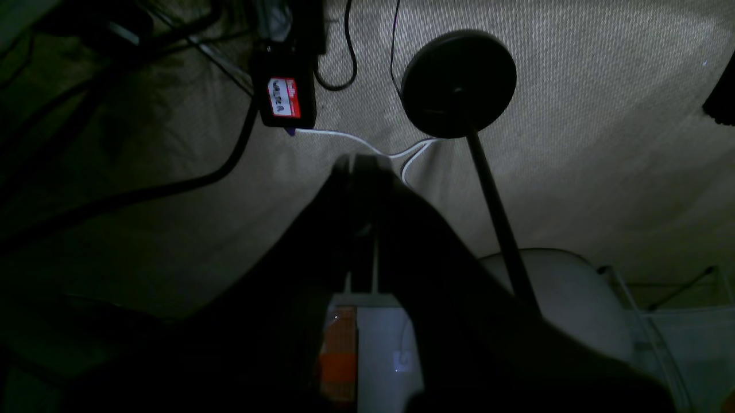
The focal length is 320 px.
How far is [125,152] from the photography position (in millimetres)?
739

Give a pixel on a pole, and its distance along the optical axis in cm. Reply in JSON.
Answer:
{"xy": [457, 84], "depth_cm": 58.7}

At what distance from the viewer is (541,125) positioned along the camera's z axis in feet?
2.257

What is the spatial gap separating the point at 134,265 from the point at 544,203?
142.4 centimetres

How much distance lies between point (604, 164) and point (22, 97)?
130.7 centimetres

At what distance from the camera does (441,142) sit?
2.364ft

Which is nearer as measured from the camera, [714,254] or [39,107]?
[39,107]

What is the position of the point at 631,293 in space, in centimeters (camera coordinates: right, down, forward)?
(116.6, 38.7, 138.4)

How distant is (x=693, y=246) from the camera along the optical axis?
1.090 meters

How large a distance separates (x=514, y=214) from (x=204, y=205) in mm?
905

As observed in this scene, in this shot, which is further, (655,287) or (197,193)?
(655,287)

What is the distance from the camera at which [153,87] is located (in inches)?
24.05

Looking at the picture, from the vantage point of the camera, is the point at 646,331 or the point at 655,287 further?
the point at 655,287

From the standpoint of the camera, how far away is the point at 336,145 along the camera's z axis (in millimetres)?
729

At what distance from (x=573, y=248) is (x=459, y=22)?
924mm

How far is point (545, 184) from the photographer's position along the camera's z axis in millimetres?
838

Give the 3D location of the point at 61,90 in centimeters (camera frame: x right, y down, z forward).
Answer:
(-60.6, -22.9, 61.1)

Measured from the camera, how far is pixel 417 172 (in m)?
0.796
